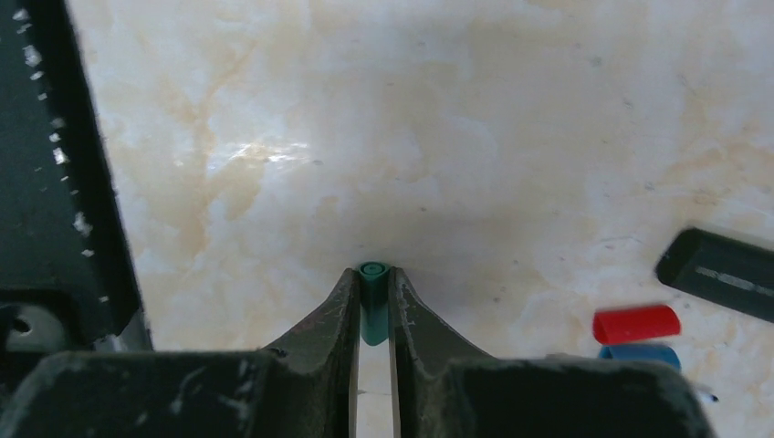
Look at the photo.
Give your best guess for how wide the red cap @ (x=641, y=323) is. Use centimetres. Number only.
1.3
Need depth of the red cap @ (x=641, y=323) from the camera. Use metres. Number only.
0.158
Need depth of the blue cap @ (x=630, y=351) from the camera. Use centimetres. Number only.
16.7
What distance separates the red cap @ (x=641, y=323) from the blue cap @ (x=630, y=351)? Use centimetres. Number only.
1.8
